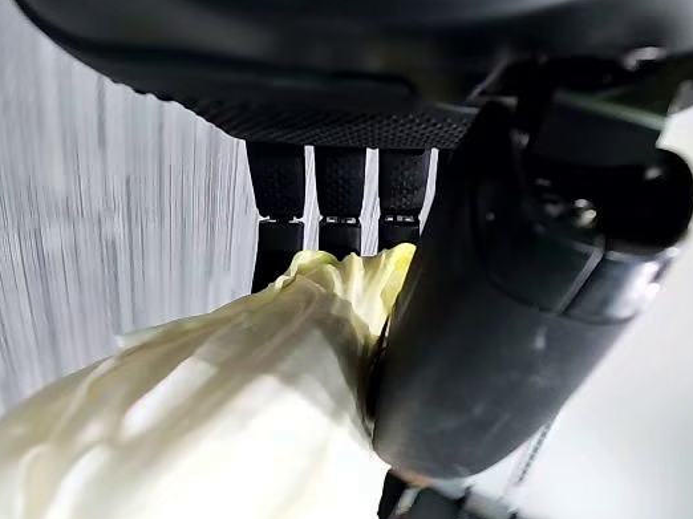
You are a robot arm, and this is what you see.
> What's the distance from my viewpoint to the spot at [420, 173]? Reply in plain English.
Maybe 135mm.
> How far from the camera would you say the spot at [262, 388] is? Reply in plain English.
Somewhere near 85mm.
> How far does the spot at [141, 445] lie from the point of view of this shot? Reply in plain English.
It's about 75mm away.
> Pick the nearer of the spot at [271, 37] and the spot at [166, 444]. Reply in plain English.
The spot at [271, 37], it seems.
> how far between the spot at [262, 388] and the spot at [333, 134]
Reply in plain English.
Roughly 59mm in a straight line.
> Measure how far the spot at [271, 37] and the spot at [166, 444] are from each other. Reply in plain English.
Looks like 69mm.
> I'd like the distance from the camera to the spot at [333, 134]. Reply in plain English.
The depth is 96mm.
